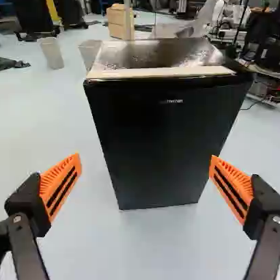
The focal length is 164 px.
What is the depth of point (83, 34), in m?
3.95
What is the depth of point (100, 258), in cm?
78.2
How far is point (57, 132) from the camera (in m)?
1.43
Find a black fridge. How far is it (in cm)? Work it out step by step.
Location: (165, 136)
Endpoints: (95, 126), (236, 115)
Apparent span = sqrt((236 - 95)**2 + (126 - 115)**2) = 141 px
Actual span ~ 46.3 cm
Distance from the camera = focal length * actual span / apparent span = 164 * 46.3 / 141 = 53.9 cm
